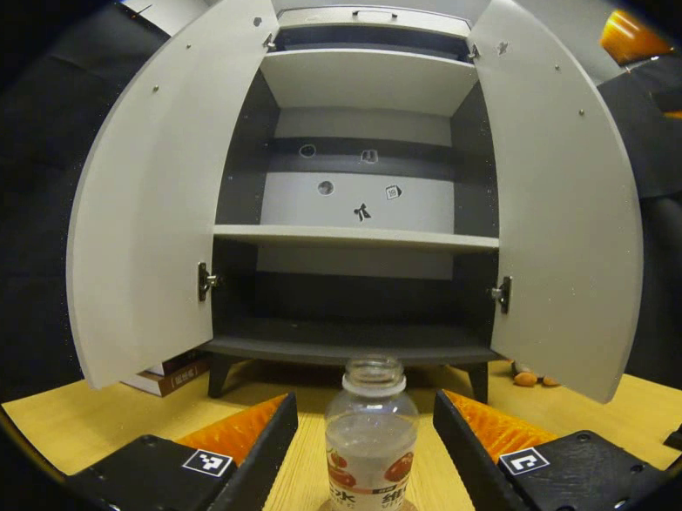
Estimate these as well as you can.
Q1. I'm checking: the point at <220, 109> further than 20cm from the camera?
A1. Yes

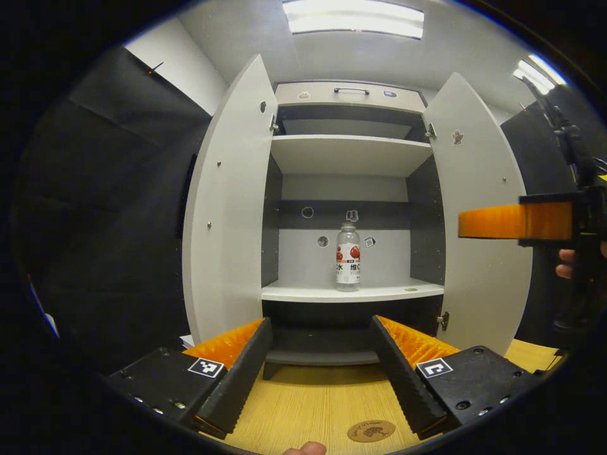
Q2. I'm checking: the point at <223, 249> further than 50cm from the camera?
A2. No

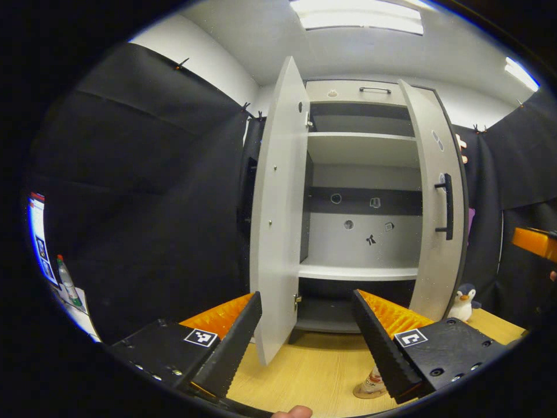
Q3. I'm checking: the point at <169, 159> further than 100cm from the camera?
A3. No

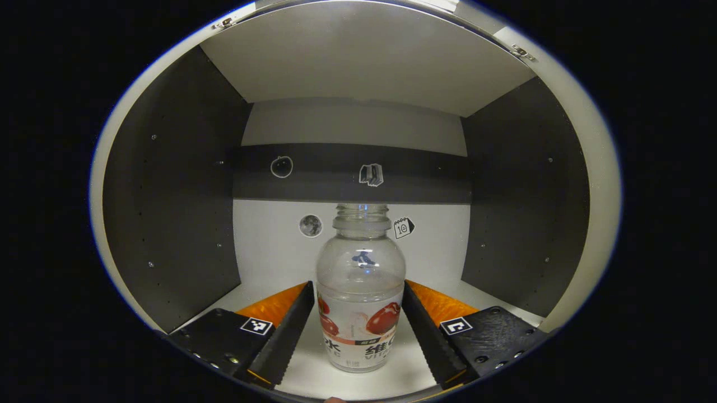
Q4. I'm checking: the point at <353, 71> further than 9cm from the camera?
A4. Yes

